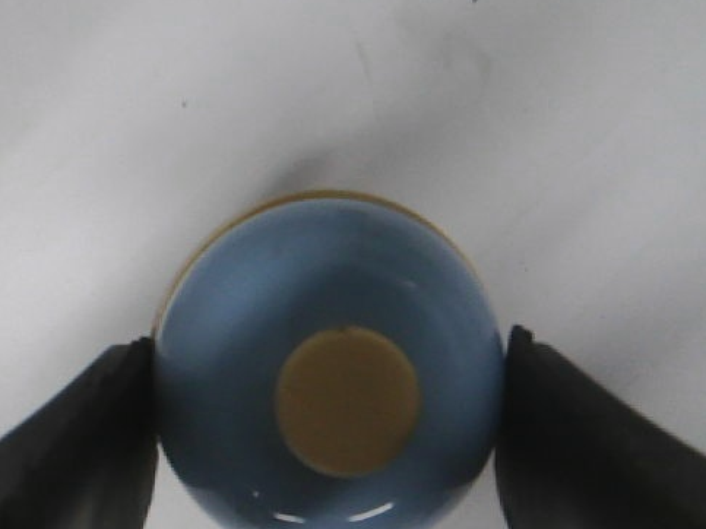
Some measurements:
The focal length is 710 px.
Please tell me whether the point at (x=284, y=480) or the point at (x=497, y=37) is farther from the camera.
the point at (x=497, y=37)
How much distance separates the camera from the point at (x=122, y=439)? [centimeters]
10.0 cm
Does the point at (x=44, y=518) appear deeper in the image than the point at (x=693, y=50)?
nope
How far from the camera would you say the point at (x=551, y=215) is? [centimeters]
20.6 cm
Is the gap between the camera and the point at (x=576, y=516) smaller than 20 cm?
yep
